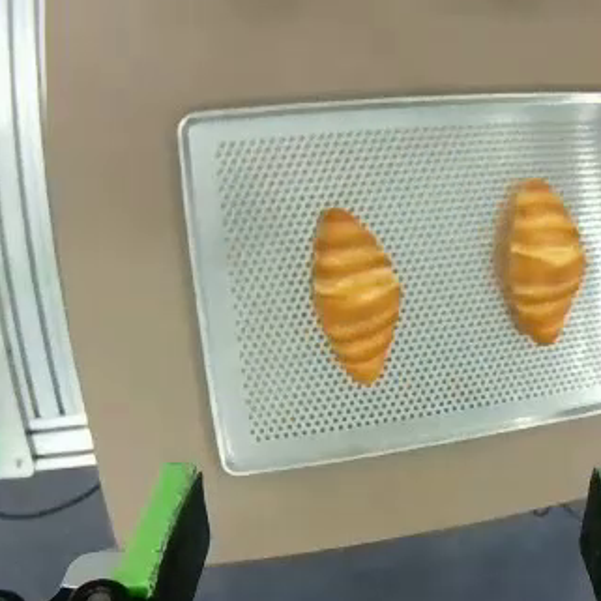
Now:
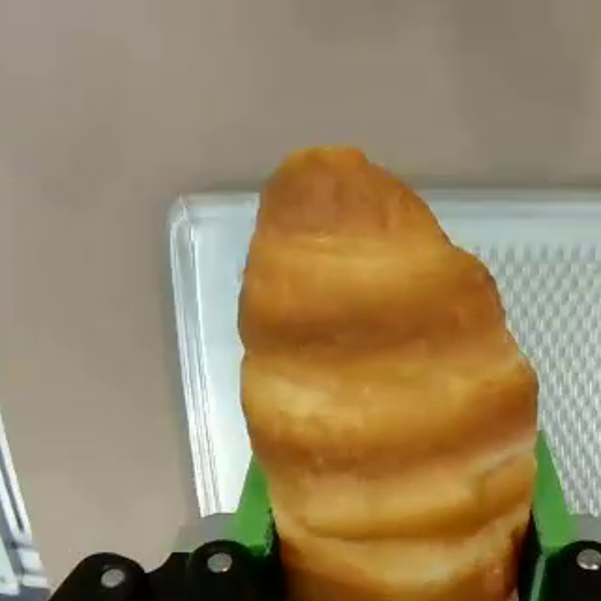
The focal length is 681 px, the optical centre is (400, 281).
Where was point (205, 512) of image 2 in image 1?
[199, 310]
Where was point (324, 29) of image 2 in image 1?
[256, 16]
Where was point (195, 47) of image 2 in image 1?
[186, 30]
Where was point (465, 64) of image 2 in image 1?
[333, 29]
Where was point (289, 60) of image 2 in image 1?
[238, 34]
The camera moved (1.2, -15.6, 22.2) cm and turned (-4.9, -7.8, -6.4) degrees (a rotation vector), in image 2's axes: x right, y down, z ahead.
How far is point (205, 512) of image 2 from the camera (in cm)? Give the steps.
Same point in image 1: (199, 310)
Lens distortion: too large to triangulate
Depth by eye ≈ 32.9 cm
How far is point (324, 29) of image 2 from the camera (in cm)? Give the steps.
Same point in image 1: (256, 16)
Lens distortion: too large to triangulate
Depth by eye ≈ 28.3 cm
